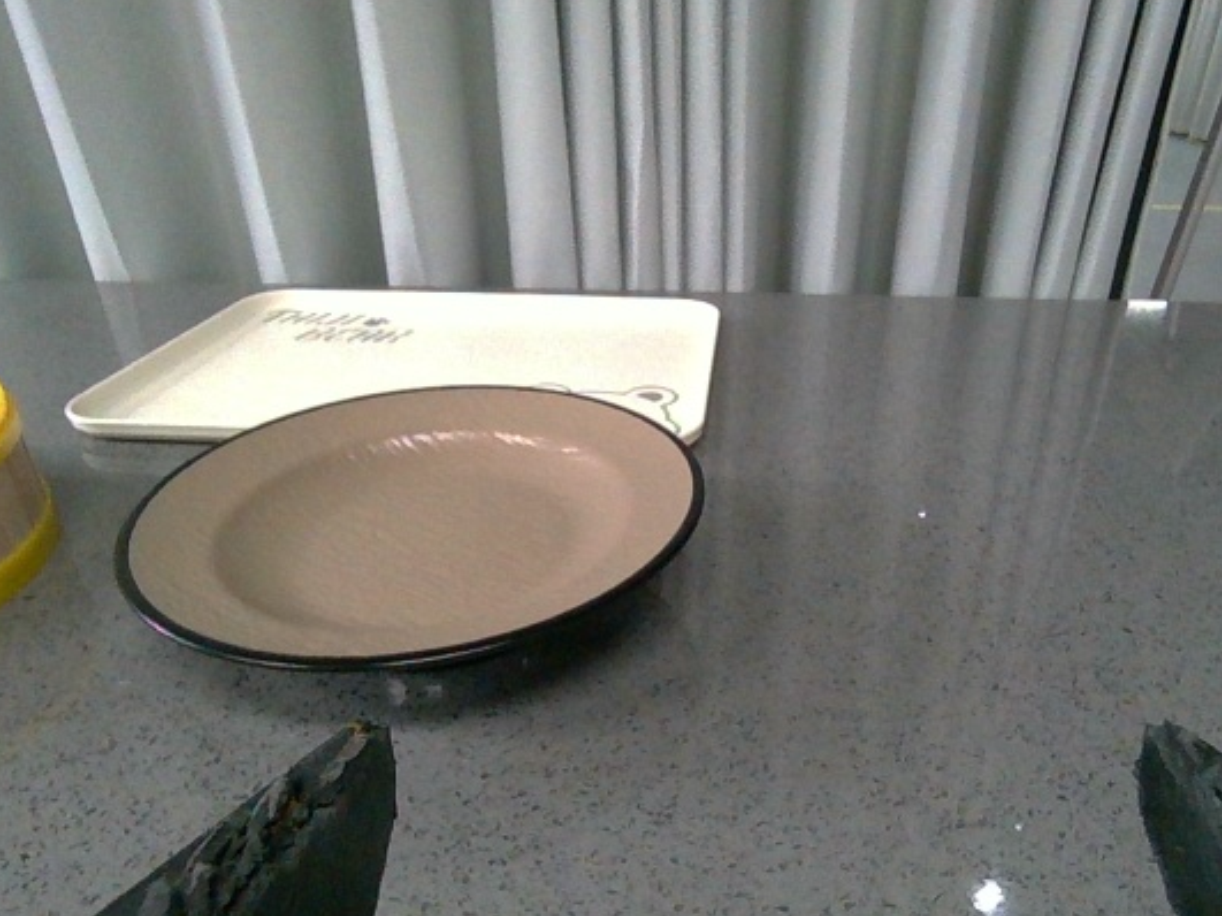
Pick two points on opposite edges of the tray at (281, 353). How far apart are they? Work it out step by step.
Physical size: about 38.0 cm
Edges: (127, 365), (709, 365)
Size in pixels = 709 - 127 = 582 px
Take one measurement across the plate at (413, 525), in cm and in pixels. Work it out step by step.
Physical size: about 21.5 cm
Edges: (118, 549), (699, 508)
Size in pixels = sqrt((699 - 118)^2 + (549 - 508)^2) = 582 px
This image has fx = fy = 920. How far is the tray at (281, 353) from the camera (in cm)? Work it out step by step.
Depth = focal length * physical size / size in pixels = 920 * 38.0 / 582 = 60.1 cm
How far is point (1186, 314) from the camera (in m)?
0.731
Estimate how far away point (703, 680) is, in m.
0.345
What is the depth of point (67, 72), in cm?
73.0
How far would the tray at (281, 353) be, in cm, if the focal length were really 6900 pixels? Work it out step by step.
Depth = focal length * physical size / size in pixels = 6900 * 38.0 / 582 = 450.5 cm
